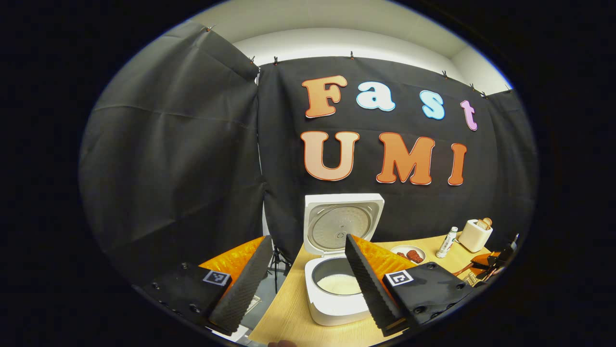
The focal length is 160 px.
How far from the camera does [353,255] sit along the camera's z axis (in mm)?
116

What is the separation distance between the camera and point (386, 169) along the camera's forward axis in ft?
2.56

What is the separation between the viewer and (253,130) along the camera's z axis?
89.5 cm

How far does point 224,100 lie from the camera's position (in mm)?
600

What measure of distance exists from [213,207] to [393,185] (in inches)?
36.56

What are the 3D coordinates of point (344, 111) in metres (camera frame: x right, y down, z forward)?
(0.218, -0.415, 0.805)

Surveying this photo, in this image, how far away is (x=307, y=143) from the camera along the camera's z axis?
0.90 meters

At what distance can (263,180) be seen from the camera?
38.96 inches

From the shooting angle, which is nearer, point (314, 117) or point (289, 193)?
point (314, 117)

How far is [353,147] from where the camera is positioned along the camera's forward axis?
2.680ft

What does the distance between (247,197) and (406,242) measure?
0.99m

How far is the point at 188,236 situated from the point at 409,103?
1.33 m

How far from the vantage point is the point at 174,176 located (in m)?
0.36

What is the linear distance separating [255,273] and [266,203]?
0.96 m

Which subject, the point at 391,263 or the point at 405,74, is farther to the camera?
the point at 405,74

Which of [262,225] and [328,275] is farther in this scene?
[262,225]

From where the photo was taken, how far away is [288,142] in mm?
950

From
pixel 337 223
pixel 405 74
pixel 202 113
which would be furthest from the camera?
pixel 405 74

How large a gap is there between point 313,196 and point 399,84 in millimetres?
965

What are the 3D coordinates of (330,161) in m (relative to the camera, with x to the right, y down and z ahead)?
(0.133, -0.089, 0.873)

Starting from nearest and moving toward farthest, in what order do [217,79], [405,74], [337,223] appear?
[337,223] < [217,79] < [405,74]

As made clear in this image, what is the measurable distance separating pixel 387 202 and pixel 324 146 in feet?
1.74

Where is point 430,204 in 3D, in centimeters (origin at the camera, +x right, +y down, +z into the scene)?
(77.4, 20.9, 72.3)
